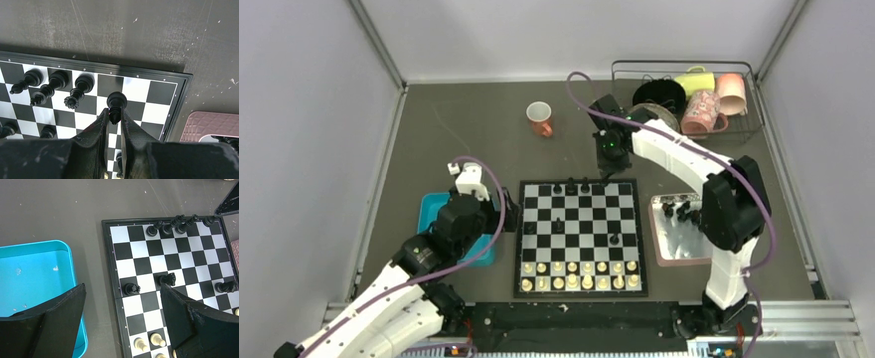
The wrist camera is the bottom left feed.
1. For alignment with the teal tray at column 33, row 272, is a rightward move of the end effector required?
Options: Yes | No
No
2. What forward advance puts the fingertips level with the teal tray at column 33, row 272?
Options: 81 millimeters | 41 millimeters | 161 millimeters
81 millimeters
